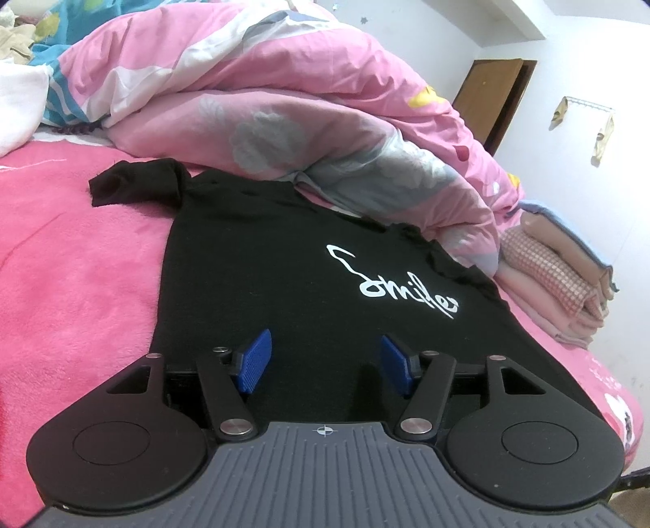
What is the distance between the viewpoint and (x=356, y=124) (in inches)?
15.96

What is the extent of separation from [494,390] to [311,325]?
11.1 cm

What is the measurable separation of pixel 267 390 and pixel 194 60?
1.189ft

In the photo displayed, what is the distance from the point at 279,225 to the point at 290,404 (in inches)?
7.69

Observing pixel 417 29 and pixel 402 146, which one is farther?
pixel 417 29

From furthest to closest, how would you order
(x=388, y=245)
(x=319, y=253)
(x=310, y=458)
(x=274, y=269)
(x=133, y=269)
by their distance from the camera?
(x=388, y=245) > (x=319, y=253) > (x=274, y=269) > (x=133, y=269) > (x=310, y=458)

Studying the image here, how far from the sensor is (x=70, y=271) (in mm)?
113

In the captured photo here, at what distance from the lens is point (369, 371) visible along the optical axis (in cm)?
15.3

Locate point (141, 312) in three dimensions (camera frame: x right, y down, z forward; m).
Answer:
(-0.086, 0.021, 0.123)

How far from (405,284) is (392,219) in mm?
222

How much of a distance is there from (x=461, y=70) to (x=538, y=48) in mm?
857

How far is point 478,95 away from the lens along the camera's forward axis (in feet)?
6.63

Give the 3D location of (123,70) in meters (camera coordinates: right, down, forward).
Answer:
(-0.251, -0.245, 0.255)

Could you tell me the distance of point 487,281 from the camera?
0.46 m

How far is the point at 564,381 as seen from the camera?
251 millimetres

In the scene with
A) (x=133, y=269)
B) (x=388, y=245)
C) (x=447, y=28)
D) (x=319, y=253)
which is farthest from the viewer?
(x=447, y=28)

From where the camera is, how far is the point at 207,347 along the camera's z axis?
0.386 ft

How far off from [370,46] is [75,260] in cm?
49.5

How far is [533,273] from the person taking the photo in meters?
0.55

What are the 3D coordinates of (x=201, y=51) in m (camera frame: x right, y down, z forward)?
(-0.150, -0.260, 0.277)

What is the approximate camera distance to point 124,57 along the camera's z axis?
0.25m

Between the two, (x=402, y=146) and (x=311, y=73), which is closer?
(x=311, y=73)

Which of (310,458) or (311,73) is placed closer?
(310,458)
